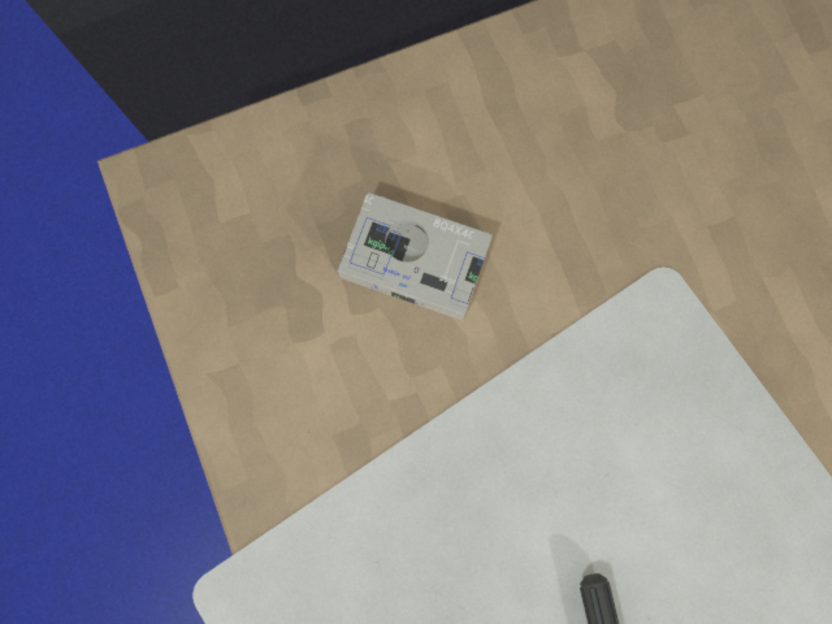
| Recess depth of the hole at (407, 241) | 1 cm |
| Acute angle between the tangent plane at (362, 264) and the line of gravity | 90° |
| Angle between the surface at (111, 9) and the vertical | 0° |
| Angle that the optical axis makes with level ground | 80° |
